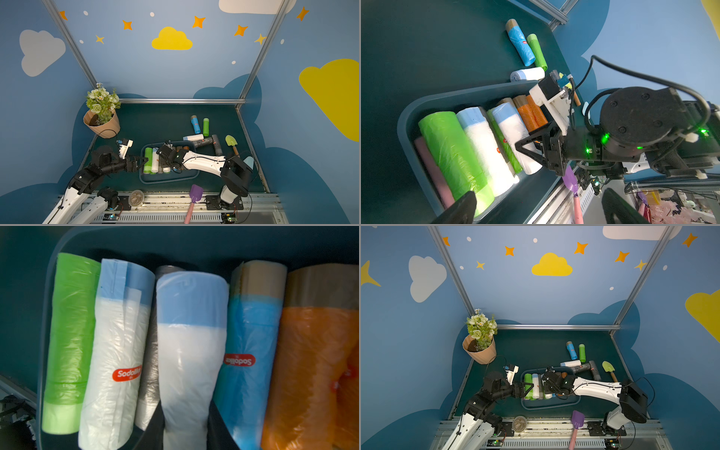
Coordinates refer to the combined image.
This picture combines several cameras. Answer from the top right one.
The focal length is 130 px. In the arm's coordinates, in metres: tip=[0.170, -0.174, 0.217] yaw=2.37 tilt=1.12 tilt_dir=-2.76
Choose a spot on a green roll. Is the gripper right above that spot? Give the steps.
Green roll: at (452, 151)
Where the gripper would land: (482, 193)
Error right in the image ≈ -0.050 m
Error up in the image ≈ 0.045 m
Image right, in the arm's axes = (cos(yaw), sin(yaw)) = (cos(2.37), sin(2.37)) = (-0.717, 0.697)
Image up, in the arm's axes = (-sin(yaw), cos(yaw)) = (-0.697, -0.717)
Move = error right * image right + error up * image up = -0.050 * (-0.717, 0.697) + 0.045 * (-0.697, -0.717) = (0.004, -0.067) m
New position = tip + move = (0.170, -0.174) + (0.004, -0.067) = (0.174, -0.241) m
Distance to move = sqrt(0.004^2 + (-0.067)^2) = 0.067 m
Lined up (within 0.02 m)? 0.067 >= 0.02, so no
